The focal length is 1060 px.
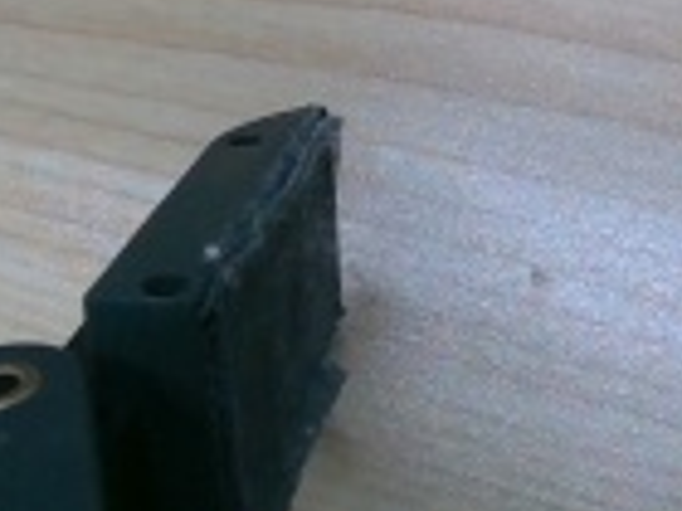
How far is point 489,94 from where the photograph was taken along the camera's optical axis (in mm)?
118

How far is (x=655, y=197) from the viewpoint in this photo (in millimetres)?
109

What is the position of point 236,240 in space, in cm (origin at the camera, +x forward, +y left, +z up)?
(7.1, 0.6, 0.1)

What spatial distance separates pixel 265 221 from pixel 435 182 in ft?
0.139

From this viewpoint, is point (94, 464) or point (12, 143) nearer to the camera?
point (94, 464)

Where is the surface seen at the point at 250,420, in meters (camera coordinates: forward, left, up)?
(0.072, 0.005, -0.011)

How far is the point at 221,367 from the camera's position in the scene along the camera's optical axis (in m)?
0.067

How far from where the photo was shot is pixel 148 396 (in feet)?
0.223

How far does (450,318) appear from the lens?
0.108 m

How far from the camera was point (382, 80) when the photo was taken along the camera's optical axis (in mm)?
121

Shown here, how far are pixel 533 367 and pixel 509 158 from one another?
0.94 inches

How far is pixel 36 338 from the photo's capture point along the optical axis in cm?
11.4

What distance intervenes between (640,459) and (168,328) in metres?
0.053

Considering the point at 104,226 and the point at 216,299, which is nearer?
the point at 216,299

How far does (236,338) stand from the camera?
0.069m

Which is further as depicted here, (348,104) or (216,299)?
(348,104)

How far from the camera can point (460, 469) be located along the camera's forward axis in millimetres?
102

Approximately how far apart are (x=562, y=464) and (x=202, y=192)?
0.045 m

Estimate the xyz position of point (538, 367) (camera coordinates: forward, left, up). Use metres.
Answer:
(0.104, -0.020, -0.011)

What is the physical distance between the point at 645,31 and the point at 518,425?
0.160ft
